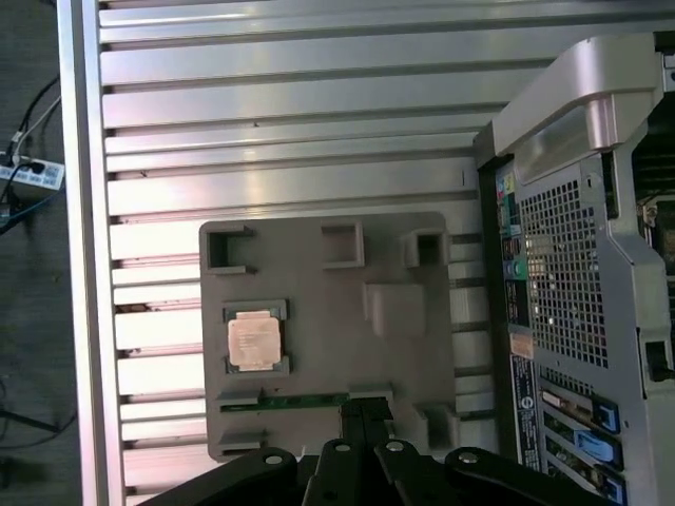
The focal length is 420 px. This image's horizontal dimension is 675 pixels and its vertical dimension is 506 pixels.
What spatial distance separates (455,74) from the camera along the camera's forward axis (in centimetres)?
38.3

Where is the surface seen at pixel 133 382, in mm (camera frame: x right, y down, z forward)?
(-178, 108, 365)

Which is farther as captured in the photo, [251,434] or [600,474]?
[251,434]

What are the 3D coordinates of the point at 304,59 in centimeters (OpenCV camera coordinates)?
(-2.9, -18.3, 38.0)

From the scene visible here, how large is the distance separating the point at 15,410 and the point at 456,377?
4.334ft

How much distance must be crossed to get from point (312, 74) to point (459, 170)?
0.160m

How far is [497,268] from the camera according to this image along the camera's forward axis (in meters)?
0.358

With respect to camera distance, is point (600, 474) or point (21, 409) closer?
point (600, 474)

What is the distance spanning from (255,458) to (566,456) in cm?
29.7

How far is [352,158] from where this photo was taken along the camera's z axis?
378 mm

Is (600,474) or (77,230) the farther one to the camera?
(77,230)

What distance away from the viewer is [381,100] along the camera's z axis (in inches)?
14.96

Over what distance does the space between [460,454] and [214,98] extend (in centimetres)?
36.1

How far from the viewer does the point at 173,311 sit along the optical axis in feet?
1.209

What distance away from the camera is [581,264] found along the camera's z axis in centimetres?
24.9

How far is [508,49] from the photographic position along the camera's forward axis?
1.262 ft

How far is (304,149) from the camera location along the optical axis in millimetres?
377

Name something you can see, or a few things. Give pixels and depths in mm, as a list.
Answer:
- cpu [253, 339]: 348 mm
- floor [32, 285]: 1172 mm
- holder [317, 273]: 365 mm
